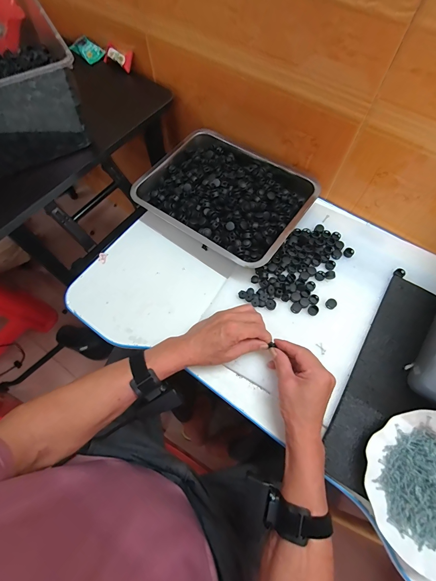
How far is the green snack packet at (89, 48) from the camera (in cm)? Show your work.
Opposite edges: (75, 41), (101, 60)
Real span ≈ 7.4 cm
Apparent span = √((101 − 75)² + (60 − 41)²) = 32 px
Focal length ≈ 280 px
Depth = focal length × real span / apparent span = 280 × 7.4 / 32 = 64.8 cm
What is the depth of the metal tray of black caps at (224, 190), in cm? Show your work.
Opposite edges: (160, 160), (292, 231)
Real span ≈ 29.9 cm
Apparent span = √((292 − 160)² + (231 − 160)²) = 150 px
Depth = focal length × real span / apparent span = 280 × 29.9 / 150 = 55.8 cm
